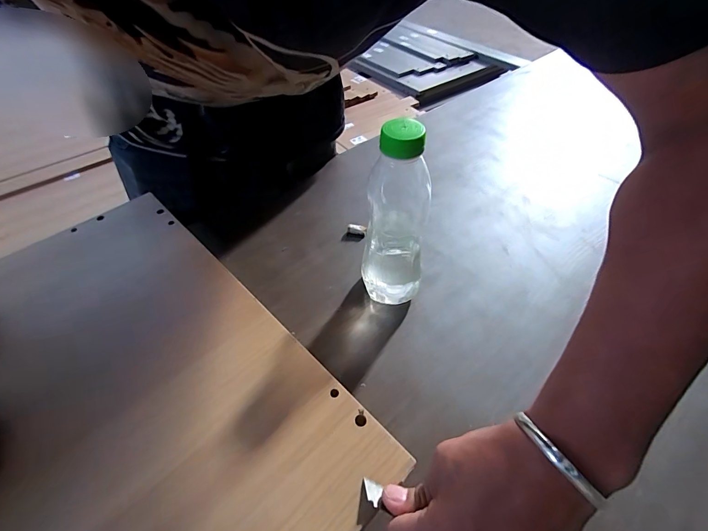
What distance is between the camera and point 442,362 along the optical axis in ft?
1.344

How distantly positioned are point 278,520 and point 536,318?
13.58 inches

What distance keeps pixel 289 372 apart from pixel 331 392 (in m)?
0.044

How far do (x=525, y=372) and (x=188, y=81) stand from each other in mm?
446

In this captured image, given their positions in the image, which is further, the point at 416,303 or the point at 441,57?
the point at 441,57

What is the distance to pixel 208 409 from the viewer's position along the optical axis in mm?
311

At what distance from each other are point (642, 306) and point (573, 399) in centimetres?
6.6

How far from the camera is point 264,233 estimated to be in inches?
22.03

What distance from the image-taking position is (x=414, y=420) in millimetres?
367

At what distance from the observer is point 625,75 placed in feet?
0.742

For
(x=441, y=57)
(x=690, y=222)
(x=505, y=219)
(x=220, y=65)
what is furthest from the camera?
(x=441, y=57)

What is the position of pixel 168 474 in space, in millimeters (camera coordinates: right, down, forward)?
(-143, 161, 280)

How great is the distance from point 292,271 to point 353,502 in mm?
305

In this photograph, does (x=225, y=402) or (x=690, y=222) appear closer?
(x=690, y=222)

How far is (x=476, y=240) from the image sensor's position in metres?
0.527

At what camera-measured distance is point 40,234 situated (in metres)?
1.409

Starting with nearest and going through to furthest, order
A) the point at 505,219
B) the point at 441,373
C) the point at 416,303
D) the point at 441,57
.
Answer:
the point at 441,373 < the point at 416,303 < the point at 505,219 < the point at 441,57

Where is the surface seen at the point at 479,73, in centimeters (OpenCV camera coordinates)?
(60.6, -91.9, 172.4)

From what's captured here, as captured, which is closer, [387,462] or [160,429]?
[387,462]

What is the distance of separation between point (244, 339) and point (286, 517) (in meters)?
0.156

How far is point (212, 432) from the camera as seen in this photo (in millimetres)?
297

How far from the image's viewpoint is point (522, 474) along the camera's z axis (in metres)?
0.200

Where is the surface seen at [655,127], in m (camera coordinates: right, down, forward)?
(0.190, -0.087, 0.224)
